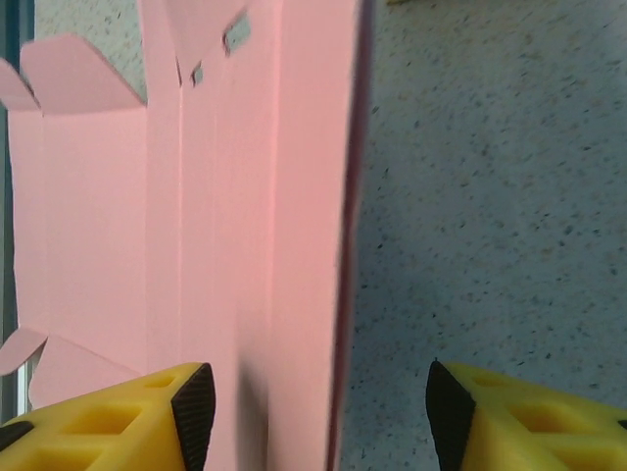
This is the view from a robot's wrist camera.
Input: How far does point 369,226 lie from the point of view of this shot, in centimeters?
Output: 22.0 cm
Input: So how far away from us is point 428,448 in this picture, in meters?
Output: 0.197 m
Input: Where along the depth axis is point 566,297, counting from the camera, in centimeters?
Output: 19.2 cm
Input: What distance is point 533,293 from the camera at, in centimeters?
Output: 19.6 cm
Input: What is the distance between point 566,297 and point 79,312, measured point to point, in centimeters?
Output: 27.5 cm
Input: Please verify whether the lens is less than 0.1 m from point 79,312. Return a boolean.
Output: false
